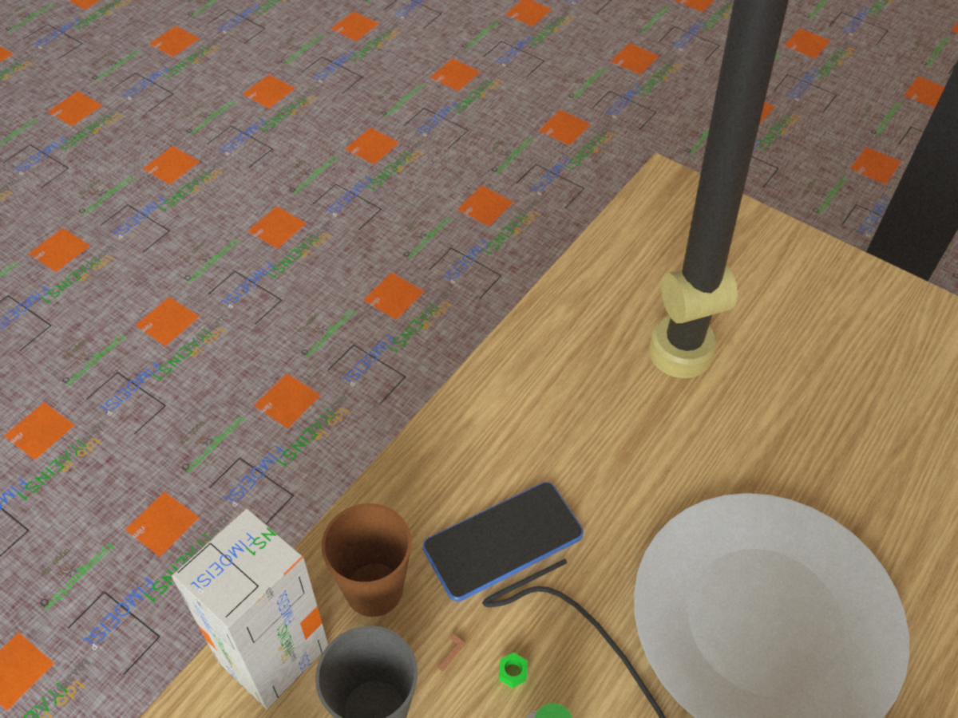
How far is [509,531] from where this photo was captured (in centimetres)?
103.7

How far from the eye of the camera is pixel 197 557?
0.81m

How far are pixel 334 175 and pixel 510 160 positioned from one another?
0.41 metres

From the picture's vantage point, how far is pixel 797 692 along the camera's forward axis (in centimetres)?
94.9

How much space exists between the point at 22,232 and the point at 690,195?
1.55 m

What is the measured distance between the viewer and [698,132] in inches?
96.38

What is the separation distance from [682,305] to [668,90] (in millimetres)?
1613

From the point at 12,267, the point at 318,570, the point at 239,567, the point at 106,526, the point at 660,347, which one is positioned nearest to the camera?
the point at 239,567

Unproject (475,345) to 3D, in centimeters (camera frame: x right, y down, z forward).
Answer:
(-0.7, -2.8, 205.8)

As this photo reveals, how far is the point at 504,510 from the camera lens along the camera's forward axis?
41.38 inches

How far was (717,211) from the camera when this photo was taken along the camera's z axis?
3.216ft

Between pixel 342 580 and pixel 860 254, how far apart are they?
78.2 centimetres

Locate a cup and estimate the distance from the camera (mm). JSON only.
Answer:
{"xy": [368, 557], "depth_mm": 1008}

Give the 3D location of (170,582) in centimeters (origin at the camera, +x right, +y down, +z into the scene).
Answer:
(-52.9, 38.4, 174.5)

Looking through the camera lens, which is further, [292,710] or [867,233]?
[867,233]

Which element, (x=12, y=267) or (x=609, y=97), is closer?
(x=12, y=267)

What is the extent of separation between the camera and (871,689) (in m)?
0.94

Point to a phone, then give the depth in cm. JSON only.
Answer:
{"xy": [502, 541], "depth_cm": 103.0}

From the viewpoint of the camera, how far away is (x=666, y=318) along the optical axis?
3.839 ft
